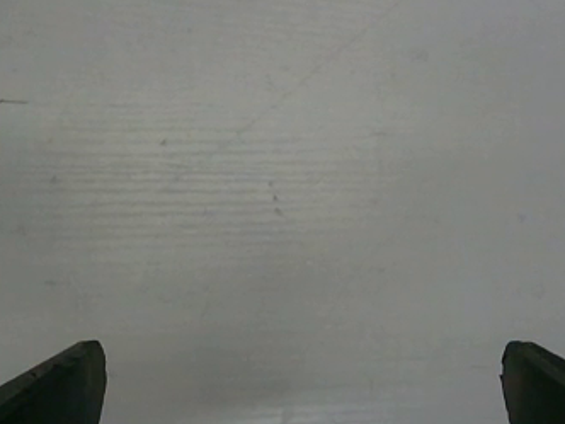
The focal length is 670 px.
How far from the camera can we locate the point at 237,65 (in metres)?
0.246

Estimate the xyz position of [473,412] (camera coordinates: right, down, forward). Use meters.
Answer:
(0.074, 0.077, 0.250)

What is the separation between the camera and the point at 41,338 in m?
0.224

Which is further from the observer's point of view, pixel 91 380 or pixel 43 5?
pixel 43 5

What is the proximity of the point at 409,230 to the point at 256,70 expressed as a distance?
8.2cm

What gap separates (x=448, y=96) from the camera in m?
0.261

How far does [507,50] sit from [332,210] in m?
0.098

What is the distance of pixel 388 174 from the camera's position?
9.96 inches

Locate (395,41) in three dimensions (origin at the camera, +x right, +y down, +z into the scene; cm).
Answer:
(4.3, -6.5, 25.9)

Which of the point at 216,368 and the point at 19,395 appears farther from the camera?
the point at 216,368

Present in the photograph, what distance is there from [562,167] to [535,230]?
0.094ft

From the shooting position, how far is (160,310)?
0.233 meters

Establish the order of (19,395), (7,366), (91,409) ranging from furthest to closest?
(7,366) → (91,409) → (19,395)

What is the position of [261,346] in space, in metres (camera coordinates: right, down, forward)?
(-0.007, 0.048, 0.238)

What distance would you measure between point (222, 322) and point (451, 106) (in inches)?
4.75

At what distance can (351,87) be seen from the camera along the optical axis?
254mm

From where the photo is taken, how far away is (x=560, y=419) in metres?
0.111

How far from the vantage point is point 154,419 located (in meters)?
0.228

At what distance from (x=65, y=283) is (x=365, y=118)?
0.401 feet

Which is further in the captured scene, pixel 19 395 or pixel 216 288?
pixel 216 288

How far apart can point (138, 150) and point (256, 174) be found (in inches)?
1.64

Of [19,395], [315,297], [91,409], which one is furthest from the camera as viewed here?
[315,297]

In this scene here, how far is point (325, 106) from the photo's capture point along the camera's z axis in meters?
0.251
